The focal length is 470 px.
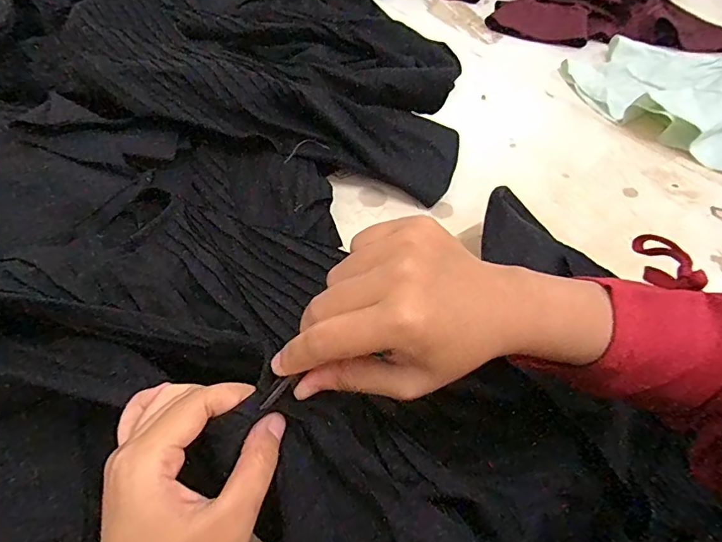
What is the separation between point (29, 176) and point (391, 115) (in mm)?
401

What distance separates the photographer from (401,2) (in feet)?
3.124

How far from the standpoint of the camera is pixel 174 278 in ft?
1.248

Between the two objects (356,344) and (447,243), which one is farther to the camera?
(447,243)

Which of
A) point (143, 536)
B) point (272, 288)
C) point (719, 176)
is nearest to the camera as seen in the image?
point (143, 536)

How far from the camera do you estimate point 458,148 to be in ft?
2.015

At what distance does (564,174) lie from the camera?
619mm

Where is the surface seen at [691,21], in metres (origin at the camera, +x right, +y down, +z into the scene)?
(0.620, -0.470, 0.871)

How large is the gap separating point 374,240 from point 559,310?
0.354 ft

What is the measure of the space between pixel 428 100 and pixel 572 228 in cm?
24.1

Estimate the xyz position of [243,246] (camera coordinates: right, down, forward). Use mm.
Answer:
(-112, -24, 447)

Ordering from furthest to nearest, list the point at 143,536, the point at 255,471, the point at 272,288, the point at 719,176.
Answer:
the point at 719,176 → the point at 272,288 → the point at 255,471 → the point at 143,536

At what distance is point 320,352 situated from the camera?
207 mm

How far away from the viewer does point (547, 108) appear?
0.711 meters

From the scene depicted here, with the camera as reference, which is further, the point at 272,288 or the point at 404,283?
the point at 272,288

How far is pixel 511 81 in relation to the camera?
749 millimetres

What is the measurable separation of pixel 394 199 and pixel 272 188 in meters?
0.148

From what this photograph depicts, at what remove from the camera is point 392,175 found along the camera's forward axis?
559mm

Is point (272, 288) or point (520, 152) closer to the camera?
point (272, 288)

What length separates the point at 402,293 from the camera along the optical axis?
0.197 metres

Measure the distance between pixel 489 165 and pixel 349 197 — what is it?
7.58 inches

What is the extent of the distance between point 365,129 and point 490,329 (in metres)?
0.401

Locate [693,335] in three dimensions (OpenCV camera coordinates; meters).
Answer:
(0.192, 0.036, 0.285)
